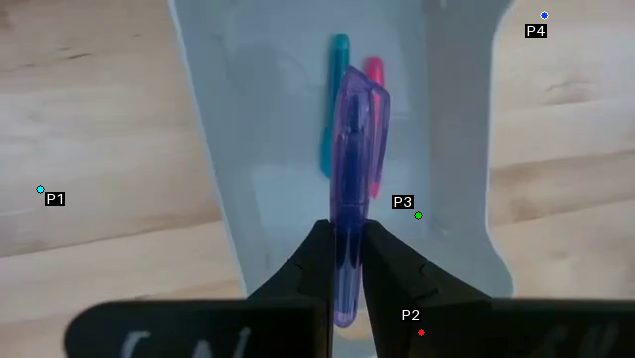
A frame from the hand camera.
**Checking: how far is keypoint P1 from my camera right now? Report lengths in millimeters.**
Its depth is about 184 millimetres.

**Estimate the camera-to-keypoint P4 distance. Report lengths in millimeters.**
About 205 millimetres.

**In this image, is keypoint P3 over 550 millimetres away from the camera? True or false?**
False

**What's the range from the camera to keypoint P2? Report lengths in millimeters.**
Keypoint P2 sits about 56 millimetres away.

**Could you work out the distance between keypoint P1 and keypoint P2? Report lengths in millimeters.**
Looks like 222 millimetres.

